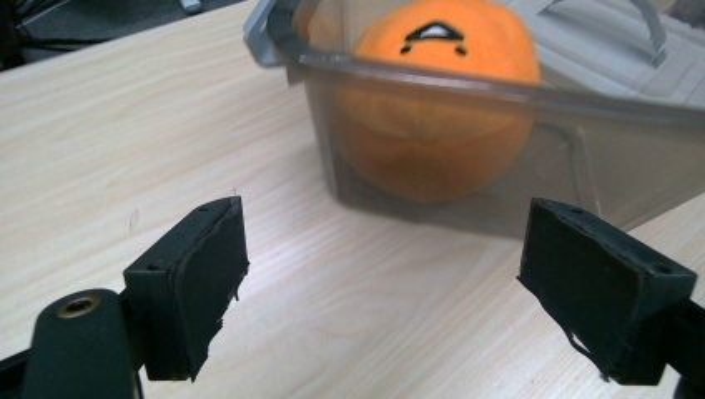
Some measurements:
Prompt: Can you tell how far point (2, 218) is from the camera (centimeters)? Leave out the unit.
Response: 24.5

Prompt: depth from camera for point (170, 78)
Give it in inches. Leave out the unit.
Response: 12.9

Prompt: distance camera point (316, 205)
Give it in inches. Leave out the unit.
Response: 10.0

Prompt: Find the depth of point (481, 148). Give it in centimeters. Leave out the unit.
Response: 17.5

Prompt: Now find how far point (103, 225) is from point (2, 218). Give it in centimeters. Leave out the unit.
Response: 7.0

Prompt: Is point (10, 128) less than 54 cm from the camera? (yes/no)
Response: Yes

